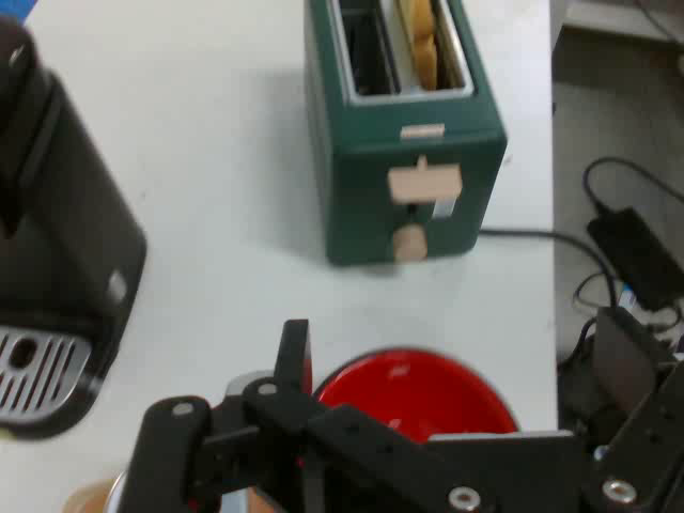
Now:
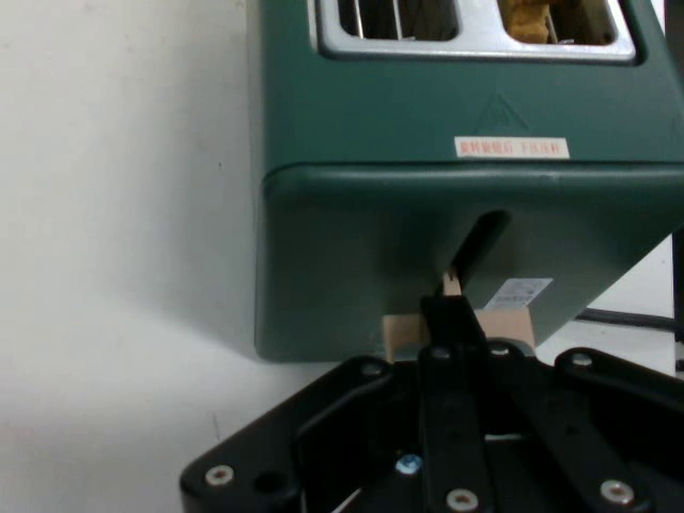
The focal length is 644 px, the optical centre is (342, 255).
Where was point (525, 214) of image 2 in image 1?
[432, 155]
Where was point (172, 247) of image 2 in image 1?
[276, 216]
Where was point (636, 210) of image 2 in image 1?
[477, 149]
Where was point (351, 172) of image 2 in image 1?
[363, 143]
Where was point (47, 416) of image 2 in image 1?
[226, 296]
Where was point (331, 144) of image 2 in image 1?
[355, 134]
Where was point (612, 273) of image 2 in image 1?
[485, 186]
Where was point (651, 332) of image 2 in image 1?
[539, 240]
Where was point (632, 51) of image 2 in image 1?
[472, 89]
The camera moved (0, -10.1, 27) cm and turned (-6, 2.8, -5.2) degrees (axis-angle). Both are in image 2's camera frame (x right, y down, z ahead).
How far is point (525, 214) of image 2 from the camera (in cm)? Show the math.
Same point in image 1: (432, 155)
Lens distortion: small
With the camera's turn undone = (432, 155) rotated by (6, -2.8, 5.2) degrees = (414, 93)
Shift in y = 93 - 214 = -121 px
Pixels from centre = 93 - 255 = -162 px
Depth = (focal length * move down - pixels from centre * move ahead) / shift = (644 * (-10.1) - (-162) * 27) / (-121) = (-6504.4 - (-4374)) / (-121) = -2130.4 / (-121) = 17.6 cm
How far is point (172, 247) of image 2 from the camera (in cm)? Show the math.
Same point in image 1: (276, 216)
Lens distortion: small
With the camera's turn undone = (276, 216) rotated by (6, -2.8, 5.2) degrees = (250, 140)
Shift in y = 140 - 247 = -107 px
Pixels from centre = 140 - 255 = -115 px
Depth = (focal length * move down - pixels from centre * move ahead) / shift = (644 * (-10.1) - (-115) * 27) / (-107) = (-6504.4 - (-3105)) / (-107) = -3399.4 / (-107) = 31.8 cm
